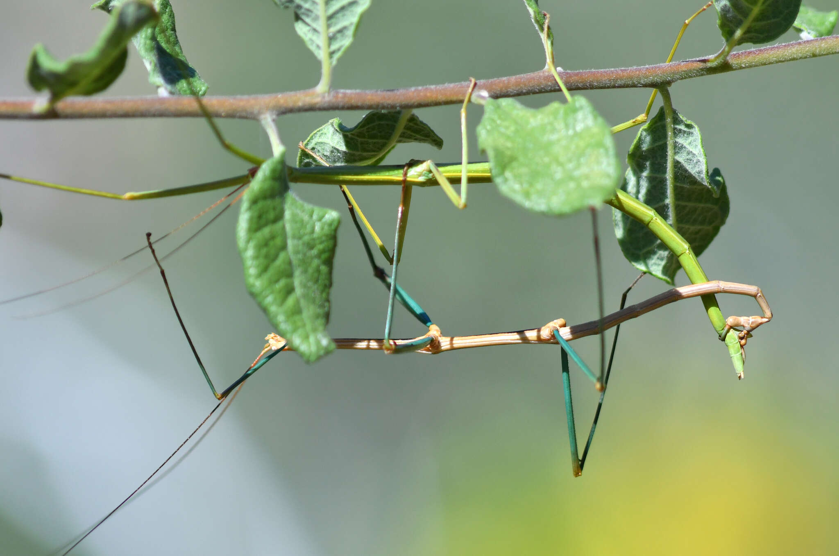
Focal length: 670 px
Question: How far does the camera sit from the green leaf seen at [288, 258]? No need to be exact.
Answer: around 9cm

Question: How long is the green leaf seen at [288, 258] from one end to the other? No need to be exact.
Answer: around 3cm

